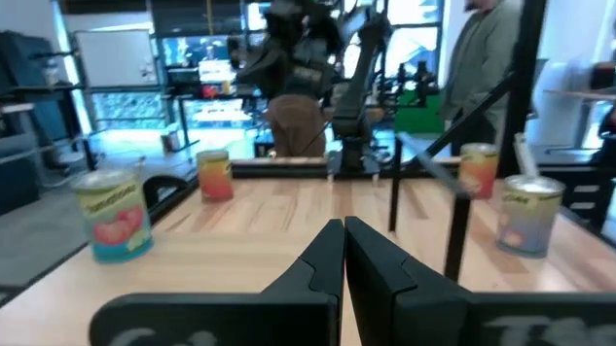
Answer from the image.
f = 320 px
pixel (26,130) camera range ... 308cm
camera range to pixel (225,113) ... 401cm
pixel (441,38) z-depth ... 386cm
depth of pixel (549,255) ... 43cm
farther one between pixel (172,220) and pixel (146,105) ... Pixel (146,105)
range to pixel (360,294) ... 8cm
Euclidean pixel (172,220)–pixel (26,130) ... 356cm
